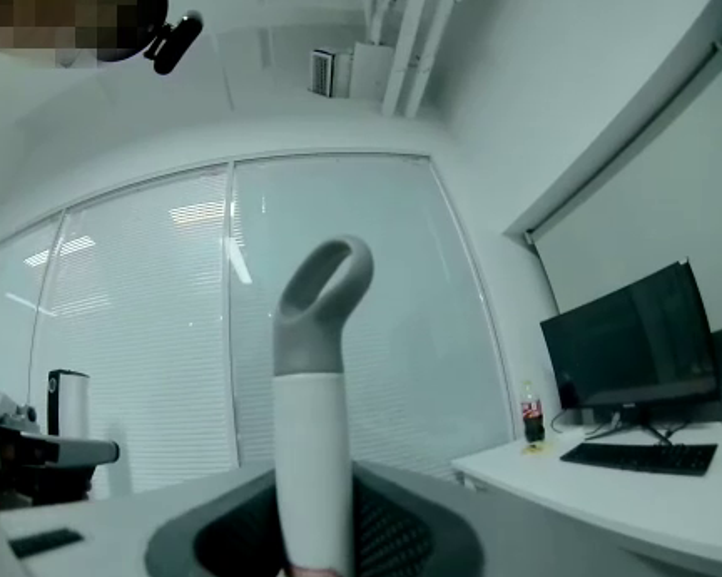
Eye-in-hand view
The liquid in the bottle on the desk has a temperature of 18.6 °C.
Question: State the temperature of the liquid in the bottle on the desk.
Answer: The liquid in the bottle is at 18.6 °C.

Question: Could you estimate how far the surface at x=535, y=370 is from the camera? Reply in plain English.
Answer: Its depth is about 104.5 cm.

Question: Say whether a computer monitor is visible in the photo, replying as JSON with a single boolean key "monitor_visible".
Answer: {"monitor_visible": true}

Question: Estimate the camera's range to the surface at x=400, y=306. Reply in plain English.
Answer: I'd estimate 107.1 cm.

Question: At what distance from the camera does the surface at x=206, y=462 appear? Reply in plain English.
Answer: Roughly 66.5 cm.

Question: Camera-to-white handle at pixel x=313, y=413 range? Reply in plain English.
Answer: Somewhere near 6.2 cm.

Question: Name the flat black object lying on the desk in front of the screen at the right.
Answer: A computer keyboard

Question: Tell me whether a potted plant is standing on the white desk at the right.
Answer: No, there is no potted plant on that desk.

